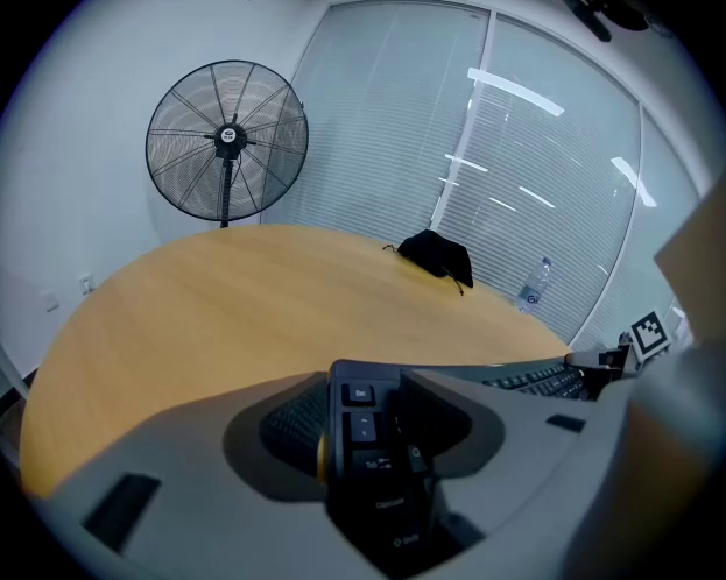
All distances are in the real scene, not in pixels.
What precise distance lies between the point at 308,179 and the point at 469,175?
795mm

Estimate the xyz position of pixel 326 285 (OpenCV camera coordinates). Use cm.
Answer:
(-5.3, -0.6, 25.4)

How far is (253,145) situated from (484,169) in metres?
1.035

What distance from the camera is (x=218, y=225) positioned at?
76.6 cm

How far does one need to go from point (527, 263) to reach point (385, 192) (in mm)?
753

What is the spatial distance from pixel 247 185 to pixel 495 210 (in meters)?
1.144

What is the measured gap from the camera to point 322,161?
30.66 inches

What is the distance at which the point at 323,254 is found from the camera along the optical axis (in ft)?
1.195

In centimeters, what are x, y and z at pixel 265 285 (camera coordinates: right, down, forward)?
(-12.4, -0.5, 20.7)

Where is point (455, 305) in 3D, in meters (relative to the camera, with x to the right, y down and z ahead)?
(0.188, 0.032, 0.334)

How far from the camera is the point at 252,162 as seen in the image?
0.635m

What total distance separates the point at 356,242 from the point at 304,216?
1.826 feet

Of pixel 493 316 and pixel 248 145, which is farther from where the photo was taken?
pixel 248 145

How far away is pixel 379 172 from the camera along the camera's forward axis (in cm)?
72.6

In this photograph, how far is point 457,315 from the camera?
0.298m

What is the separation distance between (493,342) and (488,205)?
681 millimetres

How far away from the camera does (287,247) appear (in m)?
0.343

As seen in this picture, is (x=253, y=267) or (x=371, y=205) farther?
(x=371, y=205)

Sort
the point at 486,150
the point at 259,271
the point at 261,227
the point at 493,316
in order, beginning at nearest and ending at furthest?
1. the point at 259,271
2. the point at 493,316
3. the point at 261,227
4. the point at 486,150

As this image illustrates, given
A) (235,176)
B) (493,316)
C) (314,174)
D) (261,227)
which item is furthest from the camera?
(314,174)

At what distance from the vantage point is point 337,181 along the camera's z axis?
79.8 centimetres

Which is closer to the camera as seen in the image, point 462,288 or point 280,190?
point 462,288

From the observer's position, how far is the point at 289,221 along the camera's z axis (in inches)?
37.92
